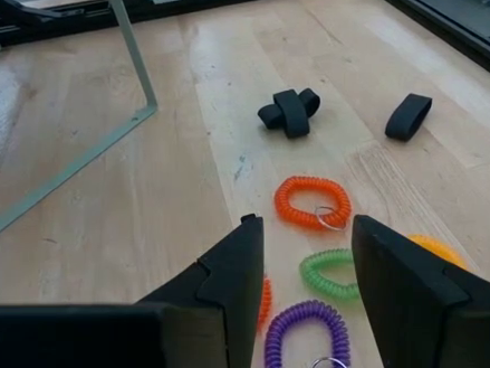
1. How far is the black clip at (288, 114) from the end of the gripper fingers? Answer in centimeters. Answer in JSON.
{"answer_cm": 21.8}
